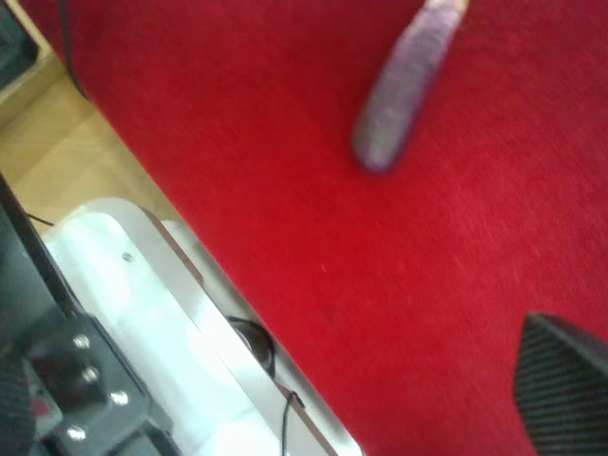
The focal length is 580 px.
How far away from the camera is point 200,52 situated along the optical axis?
0.51 meters

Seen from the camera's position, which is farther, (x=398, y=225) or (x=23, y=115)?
(x=23, y=115)

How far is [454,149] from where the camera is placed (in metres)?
0.46

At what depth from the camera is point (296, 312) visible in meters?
0.47

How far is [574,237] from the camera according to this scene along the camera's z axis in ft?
1.44

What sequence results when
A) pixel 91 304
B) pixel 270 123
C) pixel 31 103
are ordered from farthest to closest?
pixel 31 103 → pixel 91 304 → pixel 270 123

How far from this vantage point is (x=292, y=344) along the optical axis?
0.47 m

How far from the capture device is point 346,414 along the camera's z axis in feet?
1.49

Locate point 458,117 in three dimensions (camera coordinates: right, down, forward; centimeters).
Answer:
(11.8, -9.8, 46.4)

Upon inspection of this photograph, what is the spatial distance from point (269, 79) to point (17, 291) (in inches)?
11.05

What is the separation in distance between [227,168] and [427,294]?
0.19 m

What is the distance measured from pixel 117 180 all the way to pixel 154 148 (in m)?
0.99

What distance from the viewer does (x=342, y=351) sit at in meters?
0.46

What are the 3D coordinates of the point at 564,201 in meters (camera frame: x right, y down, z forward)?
(0.192, -0.029, 0.442)

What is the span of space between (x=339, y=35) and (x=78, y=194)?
1.14m

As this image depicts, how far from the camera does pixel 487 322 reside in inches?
17.38

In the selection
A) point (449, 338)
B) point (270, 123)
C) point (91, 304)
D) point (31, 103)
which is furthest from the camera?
point (31, 103)

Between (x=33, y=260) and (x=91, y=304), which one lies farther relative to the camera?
(x=91, y=304)

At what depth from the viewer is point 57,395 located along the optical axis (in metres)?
0.41

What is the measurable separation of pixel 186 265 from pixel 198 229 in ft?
0.58

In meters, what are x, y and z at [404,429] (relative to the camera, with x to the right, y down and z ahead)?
(0.072, 0.143, 0.444)

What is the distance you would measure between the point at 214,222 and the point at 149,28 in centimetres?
18.5

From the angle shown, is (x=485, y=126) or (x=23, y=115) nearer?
(x=485, y=126)
